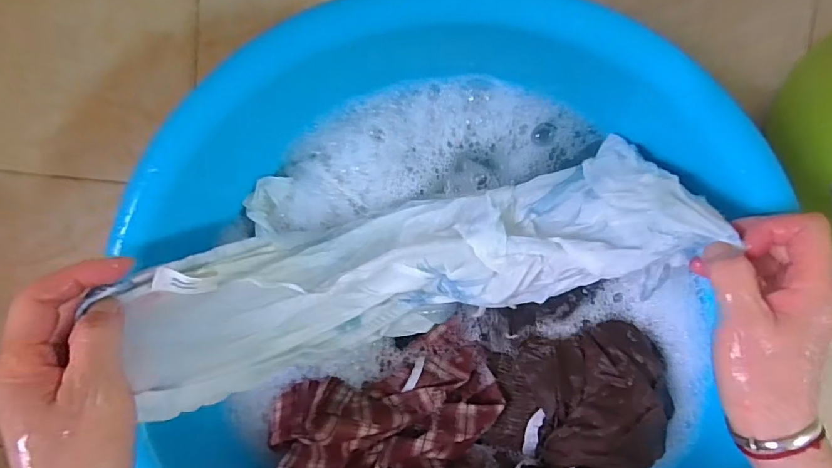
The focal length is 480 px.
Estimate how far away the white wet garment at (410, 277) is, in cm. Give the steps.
Endpoints: (122, 355), (702, 199)
Actual span ≈ 43.5 cm
Span in pixels = √((702 − 122)² + (355 − 199)²) = 601 px
Distance = focal length × actual span ÷ span in pixels = 480 × 43.5 ÷ 601 = 34.7 cm
